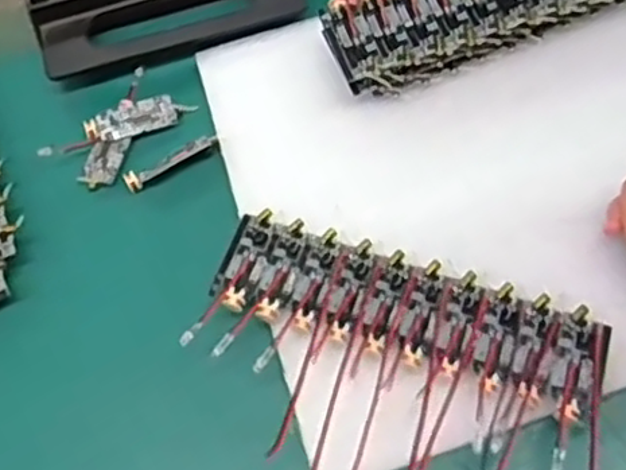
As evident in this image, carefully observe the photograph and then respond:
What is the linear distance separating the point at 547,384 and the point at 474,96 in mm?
138

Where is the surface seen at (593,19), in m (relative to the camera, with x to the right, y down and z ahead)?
(0.143, -0.109, 0.406)

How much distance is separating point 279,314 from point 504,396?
97 millimetres

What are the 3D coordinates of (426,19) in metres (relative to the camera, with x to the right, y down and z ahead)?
(0.055, -0.104, 0.388)

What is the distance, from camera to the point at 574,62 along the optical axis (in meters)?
0.404

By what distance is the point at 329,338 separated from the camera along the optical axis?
0.354 m

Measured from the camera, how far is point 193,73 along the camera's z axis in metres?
0.419

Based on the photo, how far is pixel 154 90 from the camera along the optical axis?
1.381ft

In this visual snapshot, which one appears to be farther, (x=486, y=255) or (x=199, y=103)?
(x=199, y=103)

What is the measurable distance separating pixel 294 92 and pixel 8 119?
0.143m

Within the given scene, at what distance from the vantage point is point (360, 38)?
387 millimetres

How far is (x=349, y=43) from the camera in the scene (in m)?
0.386

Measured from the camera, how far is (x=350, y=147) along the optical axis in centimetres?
39.4

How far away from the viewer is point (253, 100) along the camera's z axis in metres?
0.412

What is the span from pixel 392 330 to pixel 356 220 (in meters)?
0.052

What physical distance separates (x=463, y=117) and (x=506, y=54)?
0.041 metres

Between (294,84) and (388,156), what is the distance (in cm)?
6.5

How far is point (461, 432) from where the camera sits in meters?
0.335

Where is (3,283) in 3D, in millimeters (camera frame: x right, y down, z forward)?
(-138, 20, 383)

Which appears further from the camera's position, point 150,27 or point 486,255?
point 150,27

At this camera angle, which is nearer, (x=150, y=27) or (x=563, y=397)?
(x=563, y=397)
